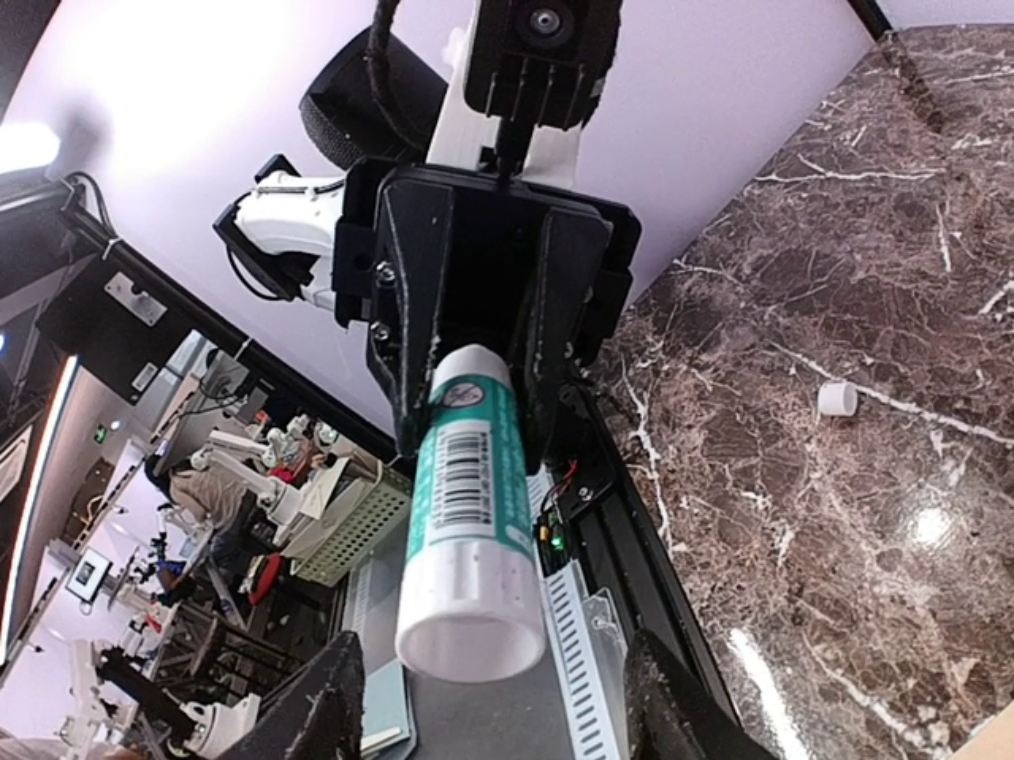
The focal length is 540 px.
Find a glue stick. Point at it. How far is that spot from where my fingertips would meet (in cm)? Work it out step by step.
Where the fingertips would meet: pixel (494, 656), depth ≈ 9.4 cm
Glue stick: pixel (469, 613), depth ≈ 7.4 cm
Forward = object depth - fingertip depth = 7.4 - 9.4 = -2.0 cm
Right of the fingertips ≈ -0.4 cm
Down from the fingertips ≈ -1.8 cm
Straight-line distance = sqrt(forward^2 + right^2 + down^2) = sqrt((-2.0)^2 + (-0.4)^2 + (-1.8)^2) = 2.7 cm
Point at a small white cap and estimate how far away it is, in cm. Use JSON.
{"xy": [835, 399], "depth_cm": 32.9}
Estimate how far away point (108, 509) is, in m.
3.045
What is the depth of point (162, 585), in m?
2.750
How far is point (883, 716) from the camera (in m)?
0.195
